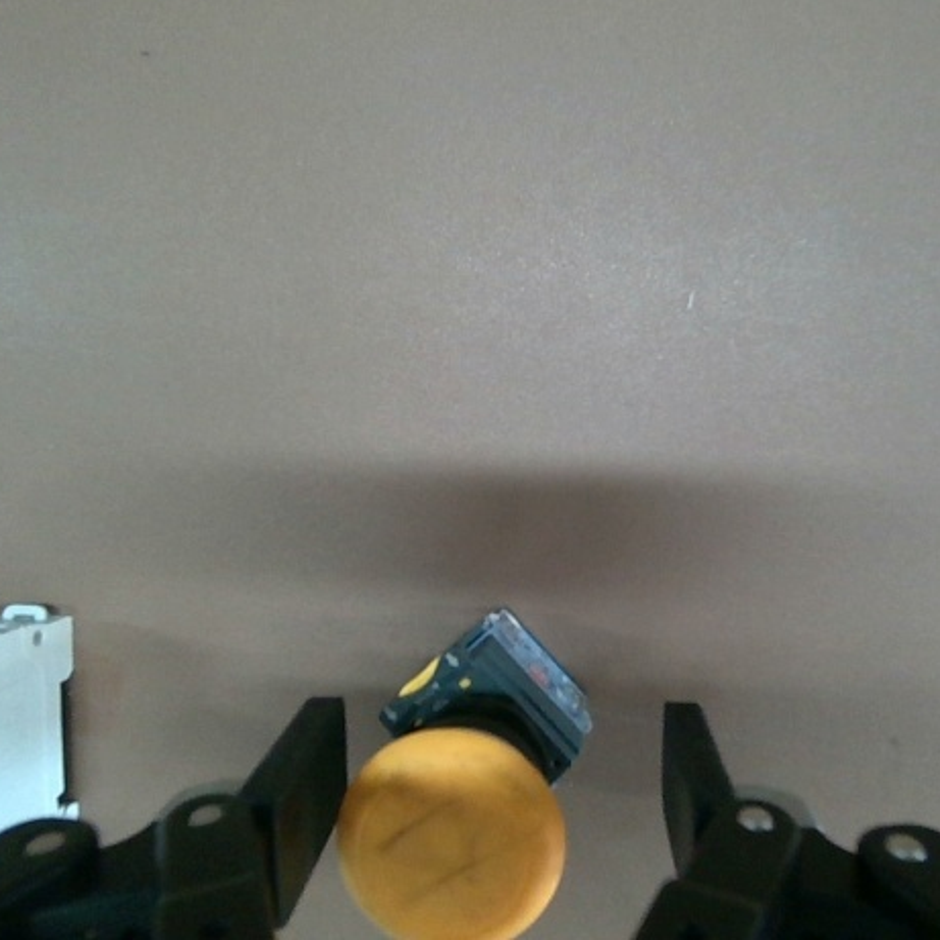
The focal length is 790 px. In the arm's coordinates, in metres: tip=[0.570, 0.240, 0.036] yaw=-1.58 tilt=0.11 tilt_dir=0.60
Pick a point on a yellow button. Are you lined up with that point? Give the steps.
Yellow button: pixel (449, 818)
Spot straight below the gripper: (509, 741)
Gap right in the image ≈ -0.006 m
Gap up in the image ≈ 0.002 m
Image right, in the arm's axes = (cos(yaw), sin(yaw)) = (cos(-1.58), sin(-1.58)) = (-0.009, -1.000)
Image up, in the arm's axes = (-sin(yaw), cos(yaw)) = (1.000, -0.009)
Move = gap right · image right + gap up · image up = -0.006 · (-0.009, -1.000) + 0.002 · (1.000, -0.009) = (0.002, 0.006) m
Target = tip + move = (0.570, 0.240) + (0.002, 0.006) = (0.572, 0.246) m
Length of the move = √(0.002² + 0.006²) = 0.006 m
Lined up (within 0.02 m)? 0.006 < 0.02, so yes
